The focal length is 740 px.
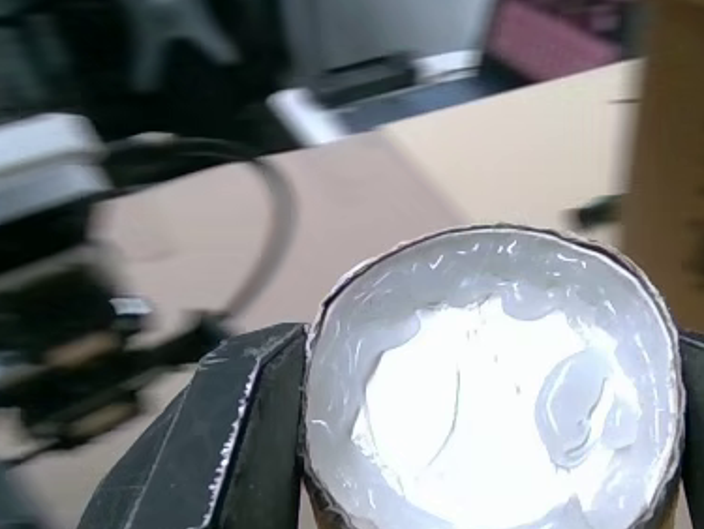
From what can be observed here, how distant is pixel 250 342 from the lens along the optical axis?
9.3cm

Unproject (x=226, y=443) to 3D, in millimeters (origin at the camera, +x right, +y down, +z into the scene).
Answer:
(-11, 16, 68)

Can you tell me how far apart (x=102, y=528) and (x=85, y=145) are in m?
0.199

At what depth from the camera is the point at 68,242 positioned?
246 millimetres

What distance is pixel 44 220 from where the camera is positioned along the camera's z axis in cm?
23.9

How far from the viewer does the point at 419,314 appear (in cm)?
10.8

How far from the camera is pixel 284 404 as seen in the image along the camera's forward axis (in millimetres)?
88

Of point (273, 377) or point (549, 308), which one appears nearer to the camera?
point (273, 377)

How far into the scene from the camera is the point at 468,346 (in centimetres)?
10.4

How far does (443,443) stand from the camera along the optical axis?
9.5cm

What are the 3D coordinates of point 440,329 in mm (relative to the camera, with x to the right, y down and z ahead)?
(13, 9, 106)

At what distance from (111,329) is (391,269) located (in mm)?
152

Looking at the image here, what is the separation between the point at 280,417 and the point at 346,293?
0.030 metres

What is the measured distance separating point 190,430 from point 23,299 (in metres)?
0.194

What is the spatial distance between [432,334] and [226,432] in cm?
4.4

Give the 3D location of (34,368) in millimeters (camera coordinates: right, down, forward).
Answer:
(-100, 33, 243)

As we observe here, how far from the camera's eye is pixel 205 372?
0.082m

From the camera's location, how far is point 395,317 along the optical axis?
108mm
